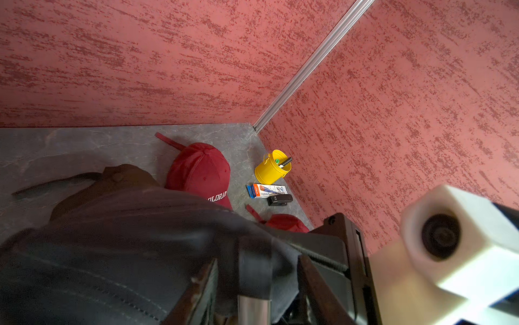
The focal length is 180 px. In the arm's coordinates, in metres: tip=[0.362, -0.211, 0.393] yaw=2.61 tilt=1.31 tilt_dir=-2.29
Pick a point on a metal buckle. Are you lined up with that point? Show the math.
Metal buckle: pixel (254, 309)
Spot straight below the gripper: (257, 264)
Error right in the picture ≈ 0.004 m
Error up in the picture ≈ -0.016 m
Picture right, in the arm's axes = (cos(yaw), sin(yaw)) = (cos(2.61), sin(2.61)) = (-0.862, 0.507)
Picture up, in the arm's axes = (-sin(yaw), cos(yaw)) = (-0.507, -0.862)
Move = error right · picture right + error up · picture up = 0.004 · (-0.862, 0.507) + (-0.016) · (-0.507, -0.862) = (0.005, 0.016) m
Goal = tip + move = (0.362, -0.211) + (0.005, 0.016) = (0.367, -0.195) m
Distance to move = √(0.005² + 0.016²) = 0.017 m
Lined up (within 0.02 m)? 0.017 < 0.02, so yes
